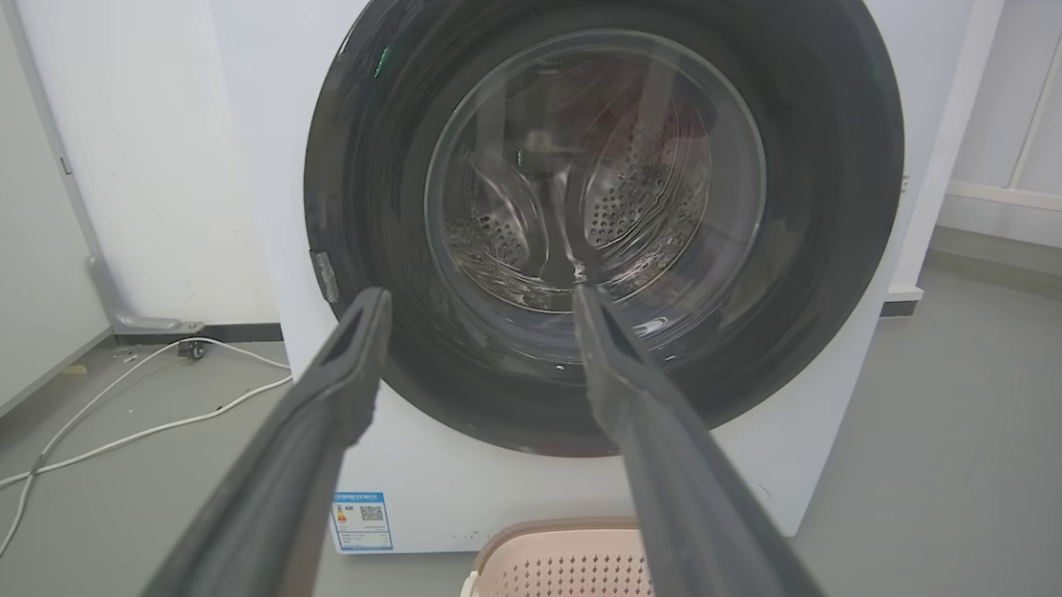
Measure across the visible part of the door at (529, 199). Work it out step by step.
True size ≈ 48.5 cm
Endpoints: (304, 199), (898, 199)
Size in pixels = 898 - 304 = 594 px
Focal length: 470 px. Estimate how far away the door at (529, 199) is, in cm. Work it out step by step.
Distance = focal length × true size / size in pixels = 470 × 48.5 / 594 = 38.4 cm
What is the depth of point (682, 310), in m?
0.483
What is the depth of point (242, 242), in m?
1.057
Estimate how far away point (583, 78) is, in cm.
39.7
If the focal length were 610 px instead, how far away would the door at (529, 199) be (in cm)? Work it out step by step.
Distance = focal length × true size / size in pixels = 610 × 48.5 / 594 = 49.8 cm
